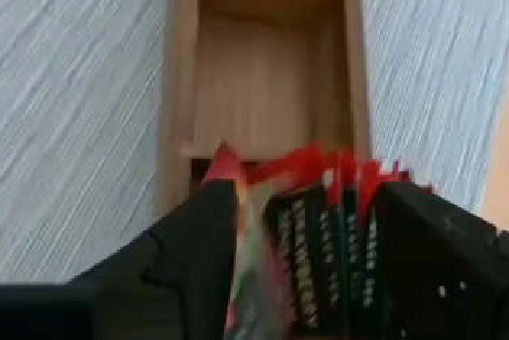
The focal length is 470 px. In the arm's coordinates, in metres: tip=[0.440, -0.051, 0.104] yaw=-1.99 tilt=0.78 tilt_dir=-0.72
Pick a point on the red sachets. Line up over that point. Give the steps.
Red sachets: pixel (294, 172)
Going straight down, the gripper lands at: (275, 206)
Gap right in the image ~ 0.006 m
Gap up in the image ~ 0.010 m
Image right, in the arm's axes = (cos(yaw), sin(yaw)) = (cos(-1.99), sin(-1.99)) = (-0.407, -0.913)
Image up, in the arm's axes = (-sin(yaw), cos(yaw)) = (0.913, -0.407)
Move = gap right * image right + gap up * image up = 0.006 * (-0.407, -0.913) + 0.010 * (0.913, -0.407) = (0.007, -0.010) m
New position = tip + move = (0.440, -0.051) + (0.007, -0.010) = (0.447, -0.061) m
Length of the move = sqrt(0.007**2 + (-0.010)**2) = 0.012 m
Lined up before the move (within 0.02 m)? 0.012 < 0.02, so yes
